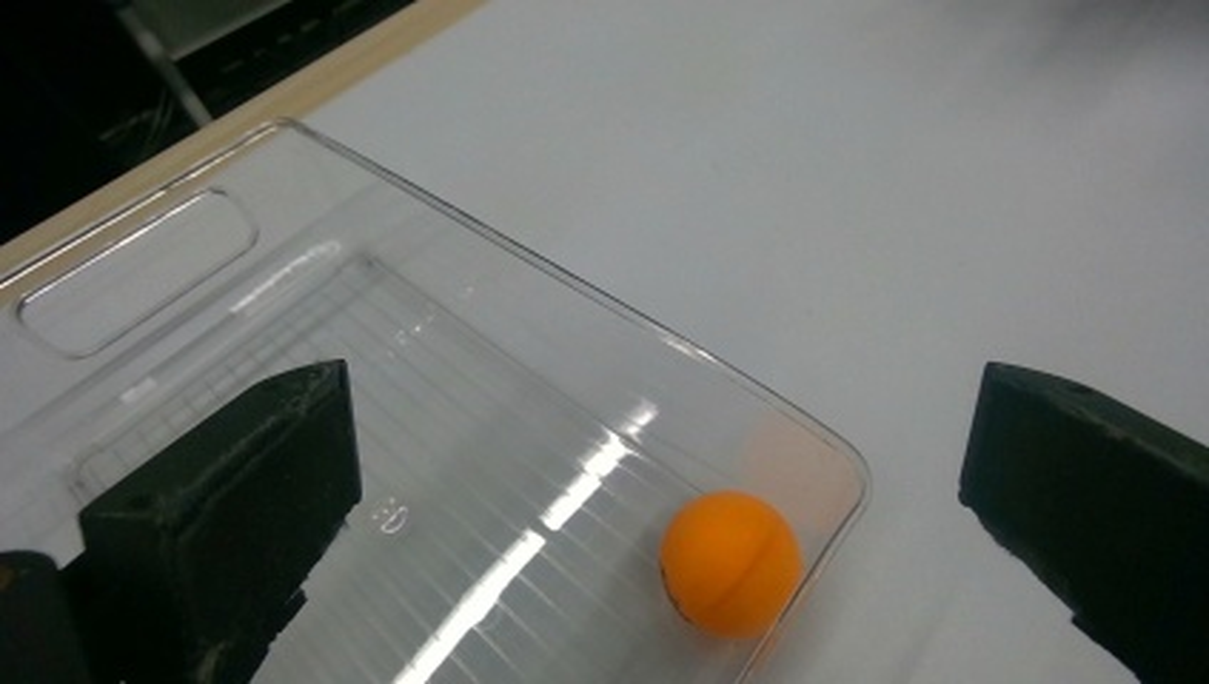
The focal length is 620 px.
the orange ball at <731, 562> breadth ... 36 mm.
